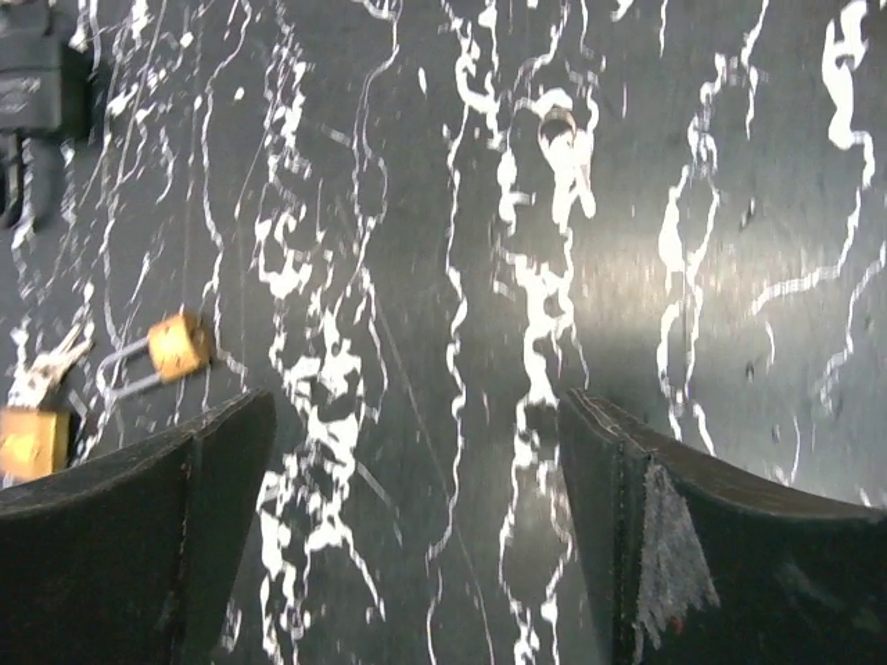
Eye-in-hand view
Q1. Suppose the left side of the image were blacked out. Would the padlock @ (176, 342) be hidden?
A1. yes

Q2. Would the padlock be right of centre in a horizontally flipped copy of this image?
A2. yes

